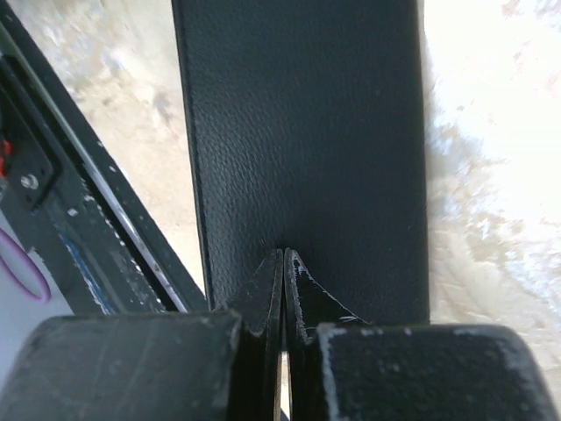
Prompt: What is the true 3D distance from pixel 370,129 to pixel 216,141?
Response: Around 7.0 cm.

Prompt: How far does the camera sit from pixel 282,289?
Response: I'd say 10.0 cm.

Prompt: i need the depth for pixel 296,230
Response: Maybe 15.6 cm.

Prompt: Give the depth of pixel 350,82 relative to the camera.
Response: That's 15.4 cm.

